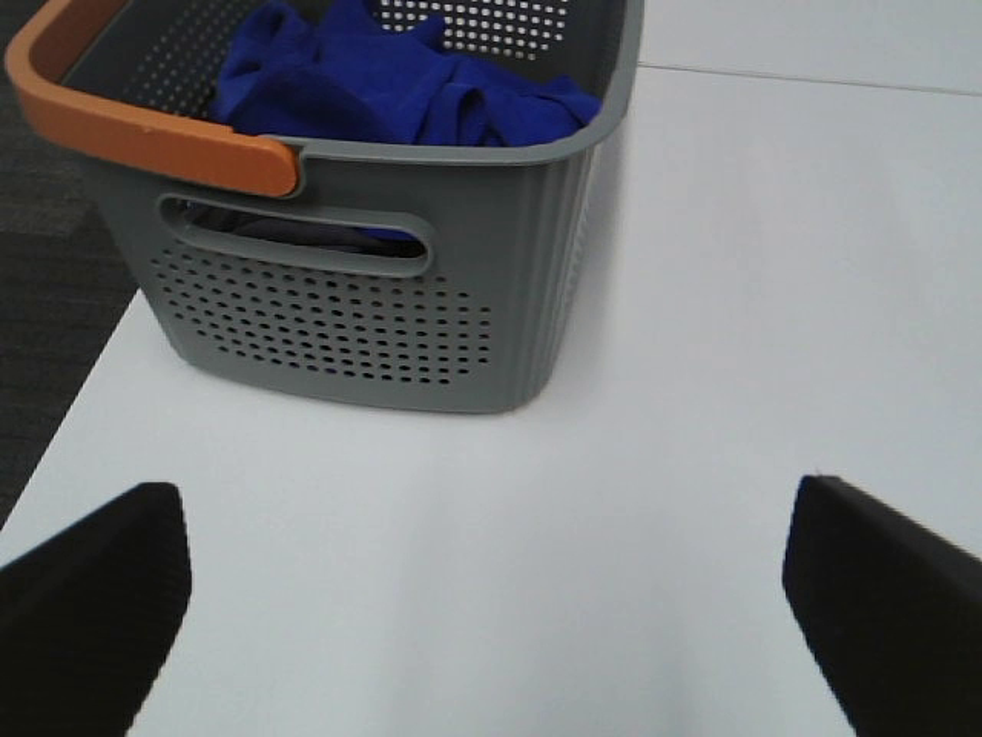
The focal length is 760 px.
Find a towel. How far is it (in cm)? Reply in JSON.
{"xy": [392, 85], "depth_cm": 48.2}
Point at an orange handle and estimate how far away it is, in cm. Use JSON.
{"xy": [146, 131], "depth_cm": 28.7}
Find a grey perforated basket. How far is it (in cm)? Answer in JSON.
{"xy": [385, 313], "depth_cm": 35.9}
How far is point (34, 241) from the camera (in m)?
1.511
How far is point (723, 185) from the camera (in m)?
0.578
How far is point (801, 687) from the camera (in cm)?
34.3
